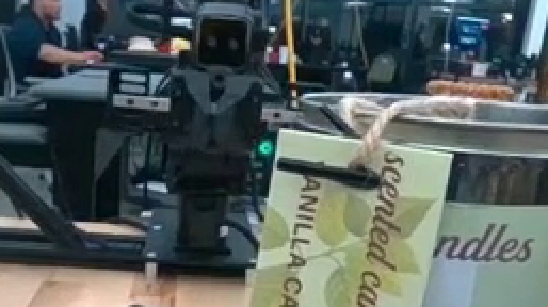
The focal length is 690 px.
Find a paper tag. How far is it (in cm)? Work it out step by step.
Pixel: (350, 237)
Opposite edges: (264, 244), (427, 275)
Size in pixels = √((427 − 264)² + (275 − 244)²) = 166 px
Actual size ≈ 3.4 cm
Depth = focal length × actual size / size in pixels = 690 × 3.4 / 166 = 14.1 cm
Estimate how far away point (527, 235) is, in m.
0.140
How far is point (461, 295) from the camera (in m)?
0.145
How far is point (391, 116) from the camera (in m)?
0.140
